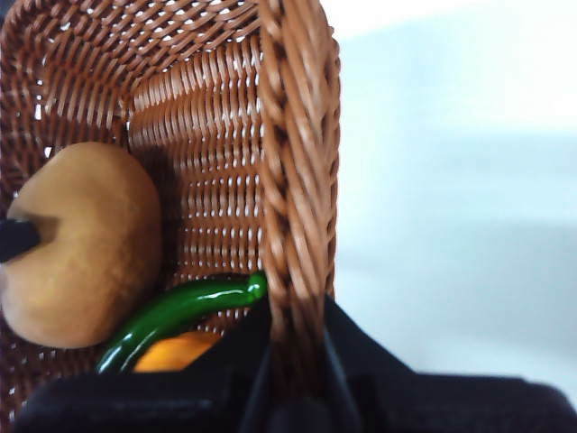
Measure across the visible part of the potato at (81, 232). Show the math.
Actual size ≈ 9.5 cm
Endpoints: (78, 347), (85, 142)
Apparent size = √((85 - 78)² + (347 - 142)²) = 205 px
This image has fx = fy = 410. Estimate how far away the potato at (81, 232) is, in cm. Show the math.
Depth = focal length × actual size / apparent size = 410 × 9.5 / 205 = 19.0 cm
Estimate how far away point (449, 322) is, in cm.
23.8
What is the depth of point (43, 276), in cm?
17.0
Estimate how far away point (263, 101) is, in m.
0.099
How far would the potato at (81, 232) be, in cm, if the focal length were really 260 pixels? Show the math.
Depth = focal length × actual size / apparent size = 260 × 9.5 / 205 = 12.0 cm
